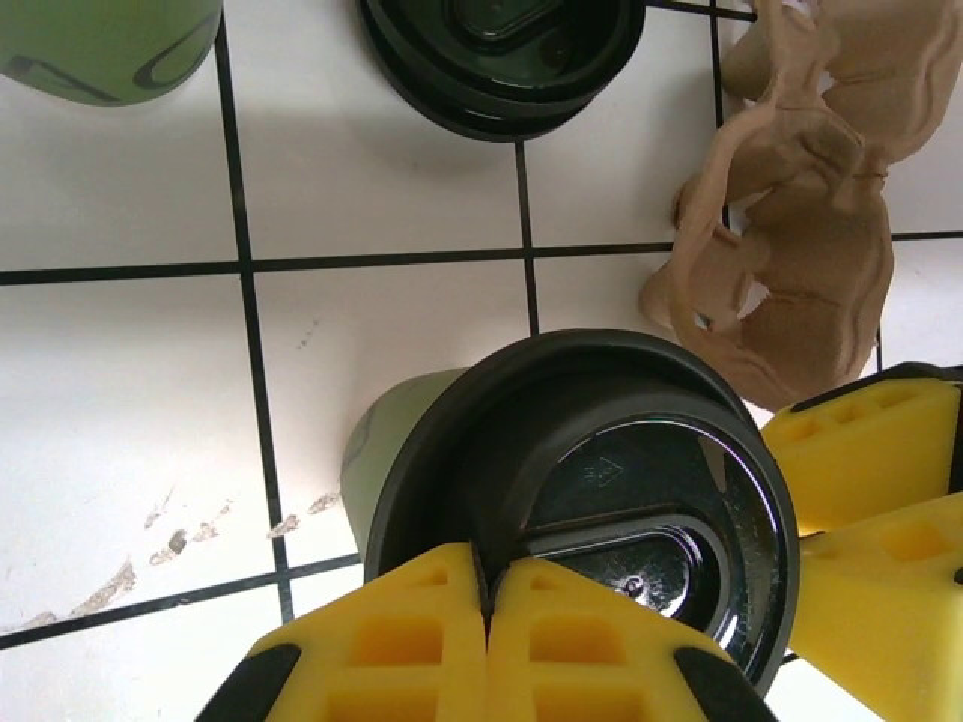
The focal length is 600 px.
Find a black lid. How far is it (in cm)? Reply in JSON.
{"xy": [492, 81], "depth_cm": 16.6}
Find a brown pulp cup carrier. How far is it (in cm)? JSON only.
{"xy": [807, 154], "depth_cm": 22.7}
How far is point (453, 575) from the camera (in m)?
0.081
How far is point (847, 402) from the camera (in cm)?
16.0
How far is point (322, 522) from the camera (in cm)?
19.6
